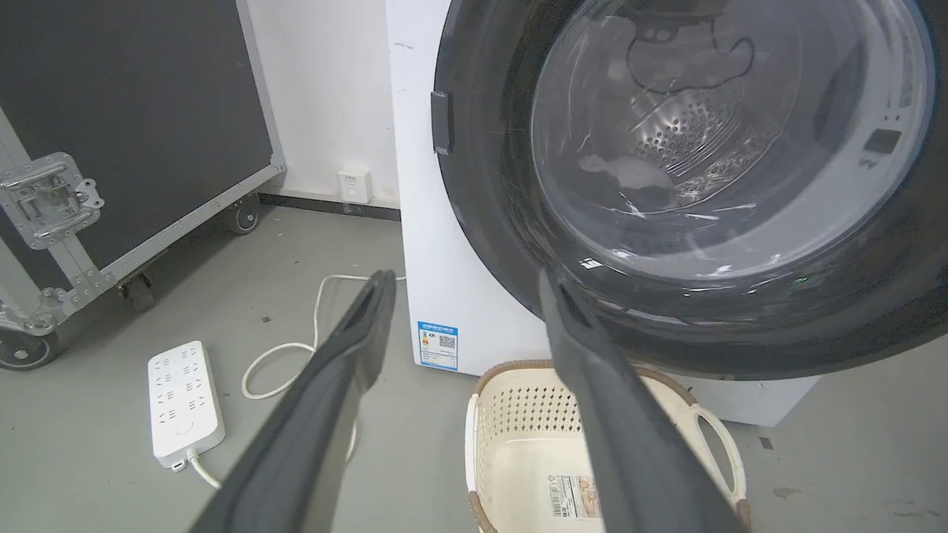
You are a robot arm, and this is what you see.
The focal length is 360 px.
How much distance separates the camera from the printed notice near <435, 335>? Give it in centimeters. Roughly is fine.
Depth: 61 centimeters.
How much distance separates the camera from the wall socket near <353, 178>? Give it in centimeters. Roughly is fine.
Depth: 111 centimeters.
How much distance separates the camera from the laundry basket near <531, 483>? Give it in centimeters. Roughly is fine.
Depth: 52 centimeters.
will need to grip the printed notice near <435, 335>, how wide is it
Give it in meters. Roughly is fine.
Best guess: 0.07 meters.
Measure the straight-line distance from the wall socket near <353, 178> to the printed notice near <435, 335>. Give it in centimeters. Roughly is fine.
roughly 69 centimeters
